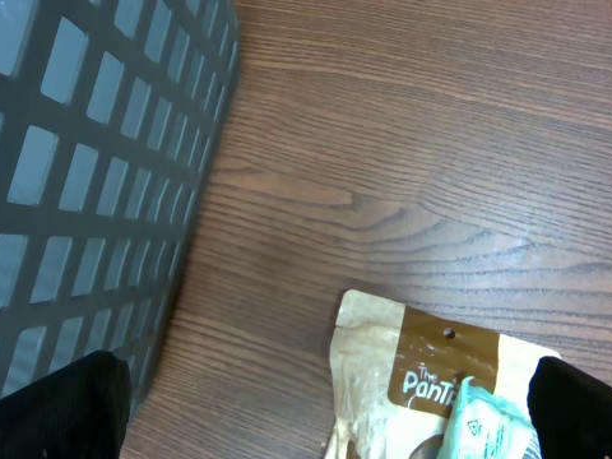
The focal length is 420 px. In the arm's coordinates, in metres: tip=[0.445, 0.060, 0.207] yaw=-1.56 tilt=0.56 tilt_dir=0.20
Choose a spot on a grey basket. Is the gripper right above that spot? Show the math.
Grey basket: pixel (74, 89)
Going straight down, the gripper lands at: (354, 304)
Offset right in the image ≈ -0.090 m
Offset up in the image ≈ 0.086 m
Image right, in the arm's axes = (cos(yaw), sin(yaw)) = (cos(-1.56), sin(-1.56)) = (0.011, -1.000)
Image up, in the arm's axes = (-sin(yaw), cos(yaw)) = (1.000, 0.011)
Move = offset right × image right + offset up × image up = -0.090 × (0.011, -1.000) + 0.086 × (1.000, 0.011) = (0.085, 0.091) m
Target = tip + move = (0.445, 0.060) + (0.085, 0.091) = (0.530, 0.151) m
Length of the move = √(0.085² + 0.091²) = 0.125 m
Lined up (within 0.02 m)? 0.125 ≥ 0.02, so no
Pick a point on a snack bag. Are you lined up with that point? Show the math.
Snack bag: pixel (406, 352)
Going straight down, the gripper lands at: (354, 304)
Offset right in the image ≈ 0.036 m
Offset up in the image ≈ -0.029 m
Image right, in the arm's axes = (cos(yaw), sin(yaw)) = (cos(-1.56), sin(-1.56)) = (0.011, -1.000)
Image up, in the arm's axes = (-sin(yaw), cos(yaw)) = (1.000, 0.011)
Move = offset right × image right + offset up × image up = 0.036 × (0.011, -1.000) + (-0.029) × (1.000, 0.011) = (-0.029, -0.036) m
Target = tip + move = (0.445, 0.060) + (-0.029, -0.036) = (0.416, 0.024) m
Length of the move = √((-0.029)² + (-0.036)²) = 0.046 m
Lined up (within 0.02 m)? 0.046 ≥ 0.02, so no
